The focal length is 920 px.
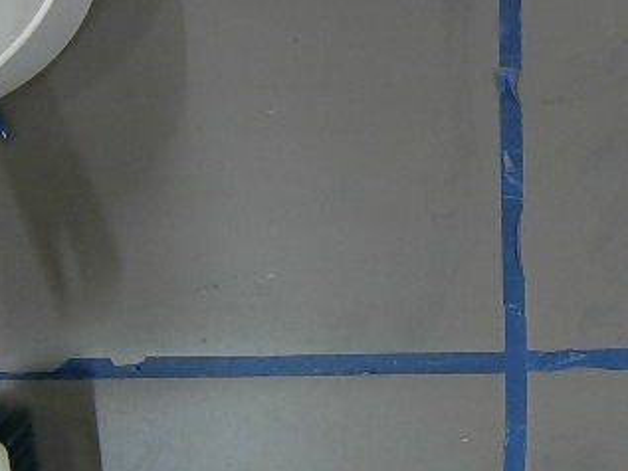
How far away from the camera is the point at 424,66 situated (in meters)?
0.420

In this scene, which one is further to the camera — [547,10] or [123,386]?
[123,386]

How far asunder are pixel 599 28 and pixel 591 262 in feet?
0.346

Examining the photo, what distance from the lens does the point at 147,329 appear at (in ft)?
1.448

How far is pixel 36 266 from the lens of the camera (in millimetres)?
447

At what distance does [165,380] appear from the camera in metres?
0.441

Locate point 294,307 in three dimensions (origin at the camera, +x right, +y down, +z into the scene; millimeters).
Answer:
(-9, 34, 432)

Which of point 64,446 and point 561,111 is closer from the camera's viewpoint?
point 561,111

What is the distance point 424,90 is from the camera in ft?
1.379

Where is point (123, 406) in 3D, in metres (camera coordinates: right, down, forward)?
(-0.090, 0.082, 0.444)

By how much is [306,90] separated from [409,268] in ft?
0.309

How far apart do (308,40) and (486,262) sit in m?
0.130

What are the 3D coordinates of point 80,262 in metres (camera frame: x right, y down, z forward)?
(-0.109, 0.013, 0.444)

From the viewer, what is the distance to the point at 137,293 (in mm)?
441

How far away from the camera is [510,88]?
1.363 ft

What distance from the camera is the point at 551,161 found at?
0.415 m

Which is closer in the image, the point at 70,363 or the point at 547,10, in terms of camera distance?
the point at 547,10

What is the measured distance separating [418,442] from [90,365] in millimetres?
160

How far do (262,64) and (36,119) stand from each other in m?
0.108

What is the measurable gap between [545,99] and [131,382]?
23.4 centimetres

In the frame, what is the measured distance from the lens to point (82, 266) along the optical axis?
1.457 ft
